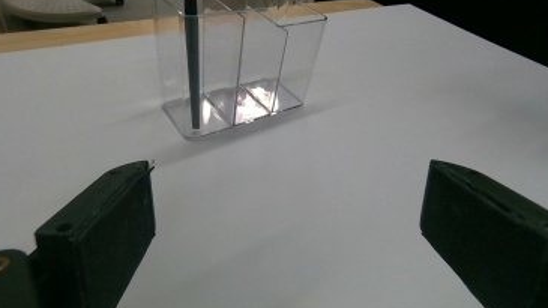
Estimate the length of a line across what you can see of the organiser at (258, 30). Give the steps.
Real size ≈ 13.3 cm
Edges: (158, 62), (318, 49)
Size in the image = √((318 − 158)² + (62 − 49)²) = 161 px
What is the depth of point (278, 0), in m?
0.288
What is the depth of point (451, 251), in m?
0.084
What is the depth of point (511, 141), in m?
0.320
